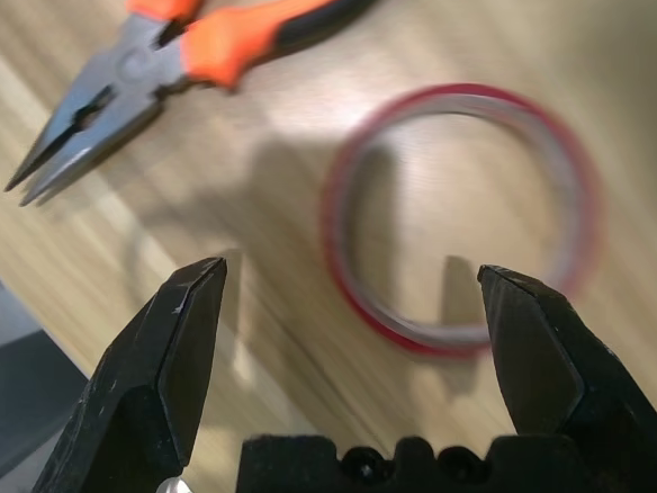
The z-distance from the camera to pixel 428,468 is 0.059 m.
The distance between the lens and pixel 556,78 is 0.148 m.
The image puts pixel 294,236 at a depth of 0.154 m.
